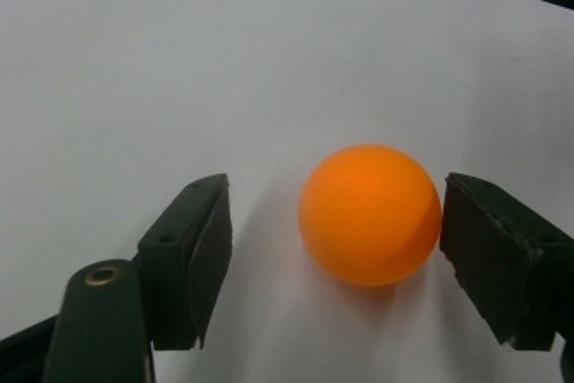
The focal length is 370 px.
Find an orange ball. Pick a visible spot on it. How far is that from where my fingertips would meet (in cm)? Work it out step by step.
Where the fingertips would meet: pixel (330, 202), depth ~ 11.4 cm
Orange ball: pixel (368, 200), depth ~ 8.2 cm
Ahead = object depth - fingertip depth = 8.2 - 11.4 = -3.2 cm
Right of the fingertips ~ 0.6 cm
Down from the fingertips ~ -0.2 cm
Straight-line distance = sqrt(ahead**2 + right**2 + down**2) = sqrt((-3.2)**2 + 0.6**2 + (-0.2)**2) = 3.3 cm
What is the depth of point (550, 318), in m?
0.064
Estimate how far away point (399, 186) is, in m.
0.085
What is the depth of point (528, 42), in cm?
21.6
